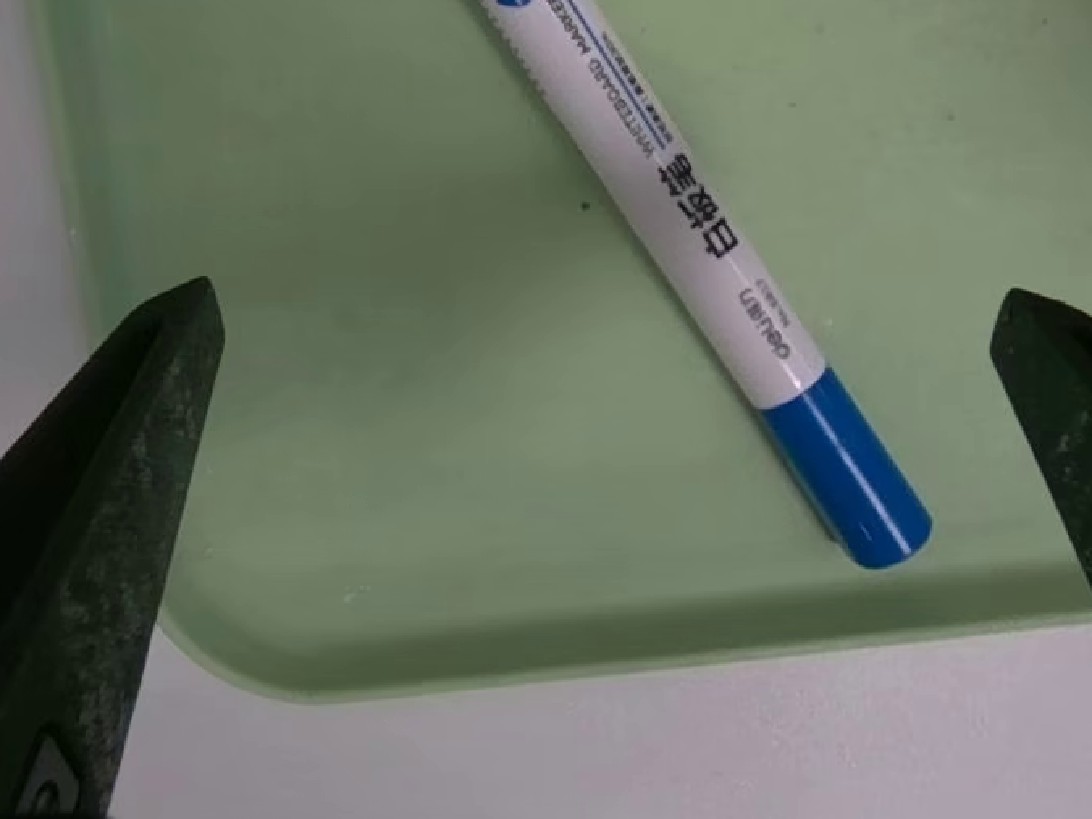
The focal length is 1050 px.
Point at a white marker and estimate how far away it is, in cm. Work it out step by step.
Pixel: (648, 186)
Edges: (635, 234), (707, 186)
Apparent size = √((707 − 635)² + (234 − 186)²) = 87 px
Actual size ≈ 1.4 cm
Distance from the camera = focal length × actual size / apparent size = 1050 × 1.4 / 87 = 16.9 cm
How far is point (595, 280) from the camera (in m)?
0.193
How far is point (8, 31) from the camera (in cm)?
18.2
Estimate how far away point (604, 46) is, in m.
0.171
